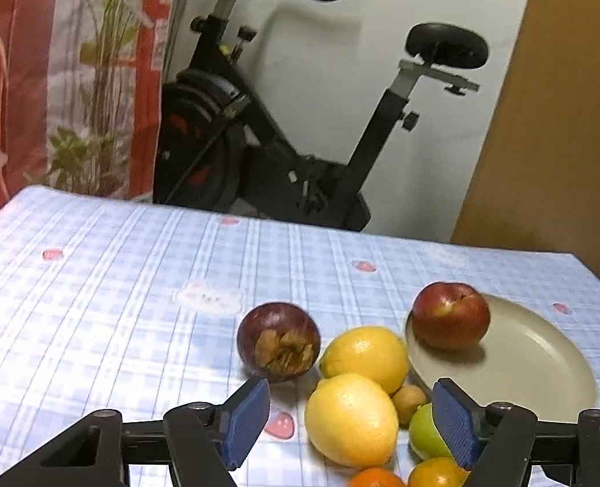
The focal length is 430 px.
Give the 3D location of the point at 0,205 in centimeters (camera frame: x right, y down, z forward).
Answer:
(-65.0, -9.8, 76.6)

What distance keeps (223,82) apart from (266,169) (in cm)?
28.2

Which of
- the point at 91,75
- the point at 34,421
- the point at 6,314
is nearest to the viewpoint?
the point at 34,421

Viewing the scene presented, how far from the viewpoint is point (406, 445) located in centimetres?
26.9

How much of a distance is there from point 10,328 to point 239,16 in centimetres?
132.7

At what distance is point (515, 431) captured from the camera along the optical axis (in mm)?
80

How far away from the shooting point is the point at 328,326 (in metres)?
0.378

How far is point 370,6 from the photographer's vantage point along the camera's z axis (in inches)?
45.79

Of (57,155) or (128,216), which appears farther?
(57,155)

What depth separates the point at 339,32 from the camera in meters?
1.234

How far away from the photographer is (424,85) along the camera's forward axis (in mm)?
1206

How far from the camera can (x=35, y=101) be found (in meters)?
0.763

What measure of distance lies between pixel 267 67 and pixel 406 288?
113.8cm

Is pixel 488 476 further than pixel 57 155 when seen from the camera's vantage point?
No

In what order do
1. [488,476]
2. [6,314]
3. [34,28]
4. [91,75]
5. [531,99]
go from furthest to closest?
[91,75] → [34,28] → [531,99] → [6,314] → [488,476]

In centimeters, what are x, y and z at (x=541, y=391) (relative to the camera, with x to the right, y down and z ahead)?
(21.5, 13.0, 32.5)

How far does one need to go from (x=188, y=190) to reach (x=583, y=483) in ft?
4.400

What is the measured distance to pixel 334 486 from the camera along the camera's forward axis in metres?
0.237

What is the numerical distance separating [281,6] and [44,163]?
884 mm

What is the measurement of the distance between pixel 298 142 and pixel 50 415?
50.10 inches

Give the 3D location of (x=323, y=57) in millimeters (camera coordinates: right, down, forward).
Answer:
(62, -596, 1285)

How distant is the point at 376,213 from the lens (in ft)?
4.608

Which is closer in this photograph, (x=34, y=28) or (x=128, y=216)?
(x=128, y=216)
